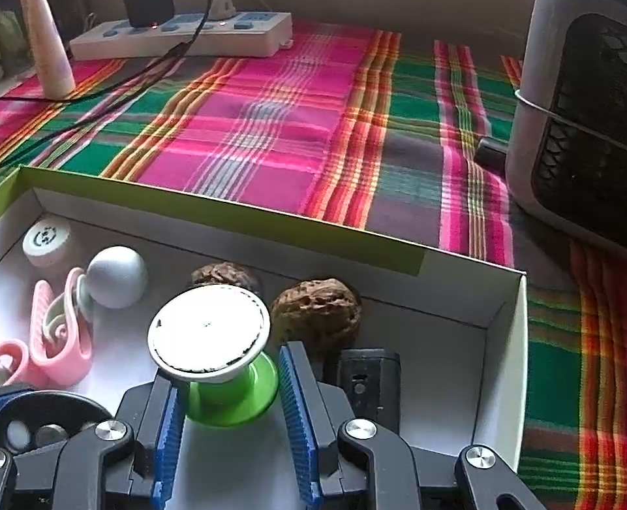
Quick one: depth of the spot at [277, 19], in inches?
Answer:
13.4 in.
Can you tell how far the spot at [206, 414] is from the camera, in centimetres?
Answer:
11.0 cm.
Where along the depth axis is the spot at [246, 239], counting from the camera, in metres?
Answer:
0.155 m.
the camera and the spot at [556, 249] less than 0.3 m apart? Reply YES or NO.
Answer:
YES.
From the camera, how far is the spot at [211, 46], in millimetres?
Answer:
331 mm.
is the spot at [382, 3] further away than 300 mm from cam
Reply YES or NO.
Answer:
YES.
